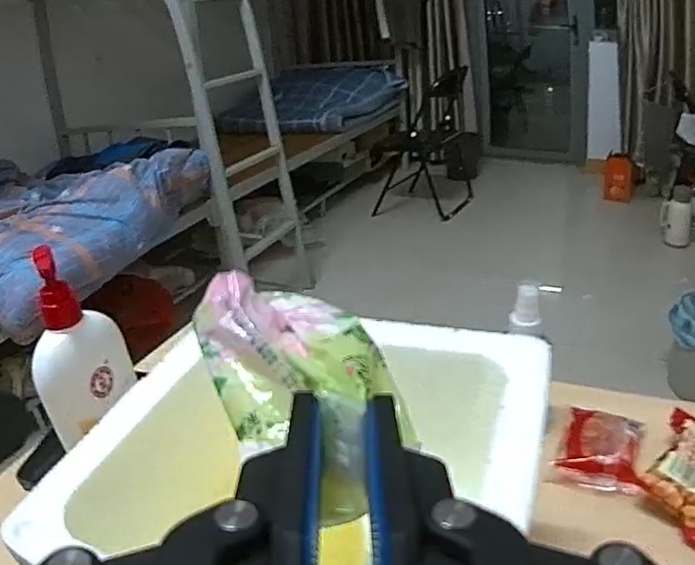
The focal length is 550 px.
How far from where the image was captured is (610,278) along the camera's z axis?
6.846 ft

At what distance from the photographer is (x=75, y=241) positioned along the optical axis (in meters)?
1.268

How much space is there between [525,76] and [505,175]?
72.8 cm

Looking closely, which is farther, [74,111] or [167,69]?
[167,69]

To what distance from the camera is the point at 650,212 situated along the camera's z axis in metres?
2.645

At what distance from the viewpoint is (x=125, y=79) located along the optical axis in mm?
2573

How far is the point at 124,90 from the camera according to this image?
2570 millimetres

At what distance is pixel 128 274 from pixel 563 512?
1.802 m

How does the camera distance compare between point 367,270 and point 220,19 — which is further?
point 220,19

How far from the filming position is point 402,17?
121.77 inches

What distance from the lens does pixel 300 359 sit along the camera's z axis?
136mm

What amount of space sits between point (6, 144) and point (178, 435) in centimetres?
239.6

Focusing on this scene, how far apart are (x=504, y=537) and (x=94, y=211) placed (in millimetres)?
1484

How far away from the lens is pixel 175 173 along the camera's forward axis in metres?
1.596

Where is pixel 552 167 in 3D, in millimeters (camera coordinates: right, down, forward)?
(1379, -766, 3440)

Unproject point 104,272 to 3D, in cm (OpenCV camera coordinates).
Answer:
(-64.5, -2.3, 135.2)

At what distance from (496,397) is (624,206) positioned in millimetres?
2951

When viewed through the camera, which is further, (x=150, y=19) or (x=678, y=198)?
(x=150, y=19)

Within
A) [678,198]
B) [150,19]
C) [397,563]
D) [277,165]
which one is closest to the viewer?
[397,563]

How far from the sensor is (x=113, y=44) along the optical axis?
8.045 ft

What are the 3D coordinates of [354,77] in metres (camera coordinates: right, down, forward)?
(0.046, -1.276, 3.246)

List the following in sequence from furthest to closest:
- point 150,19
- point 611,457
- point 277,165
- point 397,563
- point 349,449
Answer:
point 150,19
point 277,165
point 611,457
point 349,449
point 397,563

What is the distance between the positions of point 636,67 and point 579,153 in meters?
0.745
